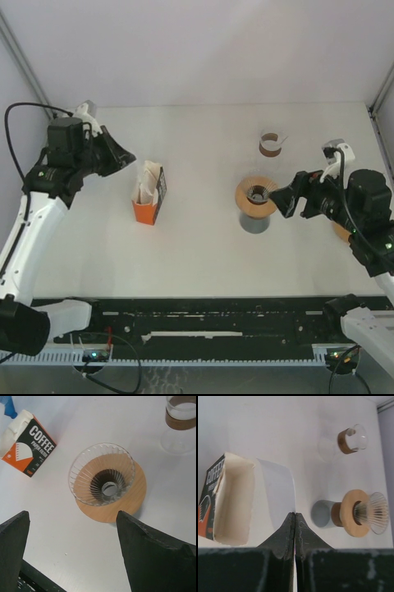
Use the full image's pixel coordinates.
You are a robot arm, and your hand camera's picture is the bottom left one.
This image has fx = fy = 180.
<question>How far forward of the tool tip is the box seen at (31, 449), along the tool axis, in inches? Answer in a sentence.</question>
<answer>Ignoring sideways offset, the box seen at (31, 449) is ahead of the fingertips along the tool axis by 12.8 inches.</answer>
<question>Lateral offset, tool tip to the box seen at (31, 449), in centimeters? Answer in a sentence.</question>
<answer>The lateral offset of the box seen at (31, 449) from the gripper fingertips is 11.9 centimeters left.</answer>
